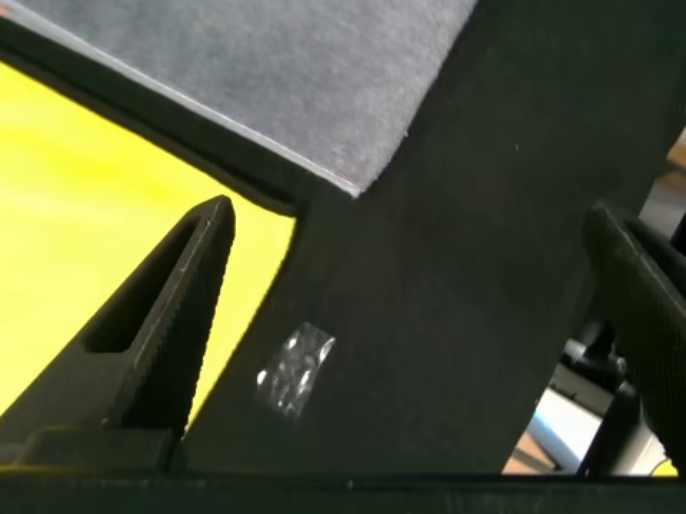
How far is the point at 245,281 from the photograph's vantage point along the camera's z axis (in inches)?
11.22

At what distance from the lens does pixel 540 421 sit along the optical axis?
0.29 metres

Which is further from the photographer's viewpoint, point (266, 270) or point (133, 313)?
point (266, 270)

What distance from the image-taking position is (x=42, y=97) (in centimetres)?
28.7

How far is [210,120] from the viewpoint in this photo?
0.29m

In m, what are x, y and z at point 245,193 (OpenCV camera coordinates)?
(-0.060, -0.039, 0.286)

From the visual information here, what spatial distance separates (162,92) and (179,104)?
13 millimetres

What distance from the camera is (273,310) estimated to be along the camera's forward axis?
28.9cm

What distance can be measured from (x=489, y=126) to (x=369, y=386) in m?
0.18

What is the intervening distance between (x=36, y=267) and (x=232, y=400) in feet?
0.47

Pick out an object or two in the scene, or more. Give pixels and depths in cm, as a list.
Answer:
- bright yellow fluffy microfibre towel (32,200): 28.8 cm

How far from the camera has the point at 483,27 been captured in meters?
0.28

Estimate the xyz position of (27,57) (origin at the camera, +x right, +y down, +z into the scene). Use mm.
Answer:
(-193, -123, 290)

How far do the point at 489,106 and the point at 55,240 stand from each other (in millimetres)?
280

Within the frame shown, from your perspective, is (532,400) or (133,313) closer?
(133,313)

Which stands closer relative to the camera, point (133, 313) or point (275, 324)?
point (133, 313)

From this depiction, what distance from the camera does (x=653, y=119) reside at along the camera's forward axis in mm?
283

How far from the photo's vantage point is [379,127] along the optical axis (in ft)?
0.94
